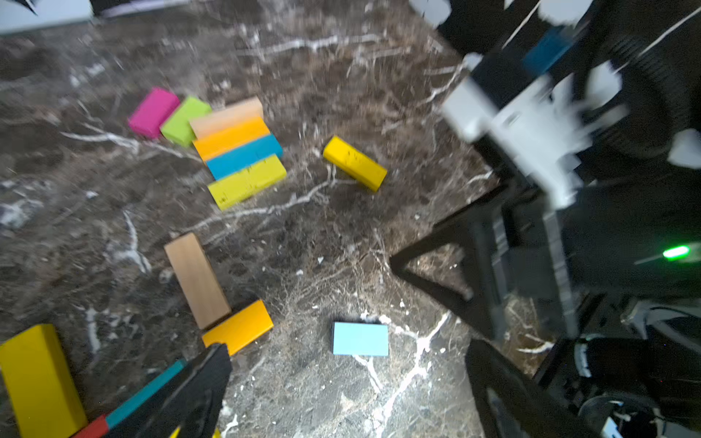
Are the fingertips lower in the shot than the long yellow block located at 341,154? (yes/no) yes
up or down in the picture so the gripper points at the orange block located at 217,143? up
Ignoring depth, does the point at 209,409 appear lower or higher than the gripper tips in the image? lower
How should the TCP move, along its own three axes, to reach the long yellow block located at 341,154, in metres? left: 0.003 m / up: 0.001 m / forward: 0.278 m
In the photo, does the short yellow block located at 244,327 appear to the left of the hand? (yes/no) yes
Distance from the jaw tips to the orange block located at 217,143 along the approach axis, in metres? approx. 0.252 m
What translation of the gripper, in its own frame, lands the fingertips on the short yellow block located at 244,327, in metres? left: 0.097 m / down: 0.114 m / forward: 0.104 m
